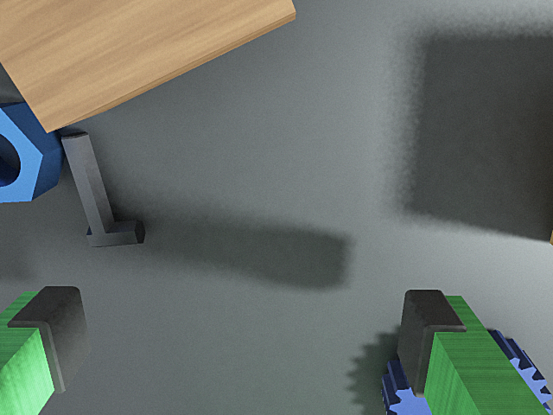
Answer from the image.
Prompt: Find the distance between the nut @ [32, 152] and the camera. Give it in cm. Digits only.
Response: 10.6

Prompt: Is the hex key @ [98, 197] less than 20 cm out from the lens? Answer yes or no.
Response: Yes

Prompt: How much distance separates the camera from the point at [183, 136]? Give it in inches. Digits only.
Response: 4.6

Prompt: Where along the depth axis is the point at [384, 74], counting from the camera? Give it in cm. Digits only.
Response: 10.7

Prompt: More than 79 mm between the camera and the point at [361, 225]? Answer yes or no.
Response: Yes

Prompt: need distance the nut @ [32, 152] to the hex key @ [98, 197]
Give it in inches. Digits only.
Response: 0.8

